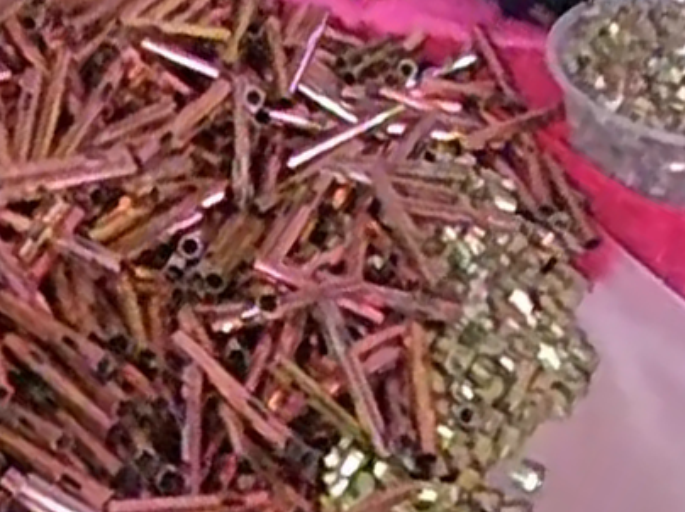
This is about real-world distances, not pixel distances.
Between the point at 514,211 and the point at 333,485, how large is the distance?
8.66 inches

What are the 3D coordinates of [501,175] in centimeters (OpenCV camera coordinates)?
(10.2, -5.2, 78.8)

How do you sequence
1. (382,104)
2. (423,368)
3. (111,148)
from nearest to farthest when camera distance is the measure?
(423,368), (111,148), (382,104)

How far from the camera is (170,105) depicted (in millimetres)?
781

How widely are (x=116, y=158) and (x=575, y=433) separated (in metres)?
0.304

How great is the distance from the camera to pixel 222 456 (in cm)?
62.2

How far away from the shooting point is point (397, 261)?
718 mm

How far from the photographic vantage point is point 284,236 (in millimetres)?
726

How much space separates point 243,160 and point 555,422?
0.844 feet

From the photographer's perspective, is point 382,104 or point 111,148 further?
point 382,104

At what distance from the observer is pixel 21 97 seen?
735mm

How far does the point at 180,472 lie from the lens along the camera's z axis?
58.8 centimetres

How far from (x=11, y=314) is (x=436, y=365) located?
22.5cm

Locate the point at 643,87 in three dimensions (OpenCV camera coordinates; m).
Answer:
(0.183, -0.102, 0.742)

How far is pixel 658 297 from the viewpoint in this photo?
71.1 centimetres

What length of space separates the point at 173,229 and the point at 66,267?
0.073 m

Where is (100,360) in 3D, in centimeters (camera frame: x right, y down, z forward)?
(-11.6, 5.0, 60.1)

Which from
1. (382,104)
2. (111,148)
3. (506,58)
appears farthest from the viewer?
(506,58)

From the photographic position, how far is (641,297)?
71.4cm

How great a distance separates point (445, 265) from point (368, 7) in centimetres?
29.1

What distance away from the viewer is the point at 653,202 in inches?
30.45

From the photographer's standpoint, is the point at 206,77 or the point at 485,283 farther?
the point at 206,77

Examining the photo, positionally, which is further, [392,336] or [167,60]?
[167,60]
